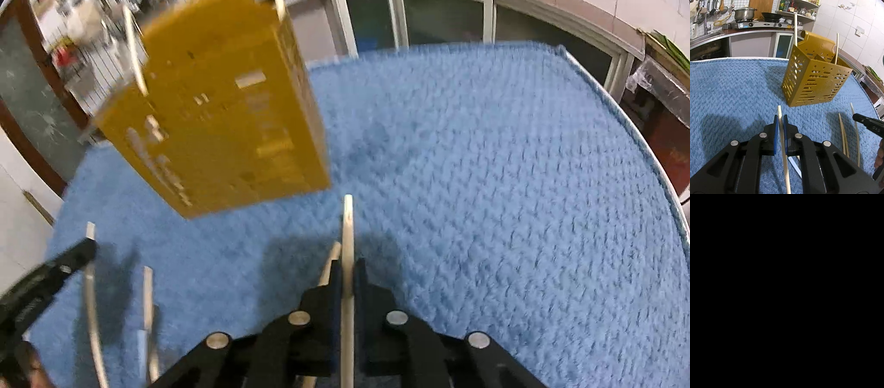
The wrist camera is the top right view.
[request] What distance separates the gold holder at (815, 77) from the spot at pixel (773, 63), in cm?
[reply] 21.7
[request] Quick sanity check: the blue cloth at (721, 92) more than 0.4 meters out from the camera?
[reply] Nope
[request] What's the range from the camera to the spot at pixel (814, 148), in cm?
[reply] 6.4
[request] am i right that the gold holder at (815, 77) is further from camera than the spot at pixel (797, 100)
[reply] Nope
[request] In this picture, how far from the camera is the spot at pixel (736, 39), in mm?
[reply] 704
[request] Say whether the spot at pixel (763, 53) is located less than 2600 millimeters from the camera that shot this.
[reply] Yep
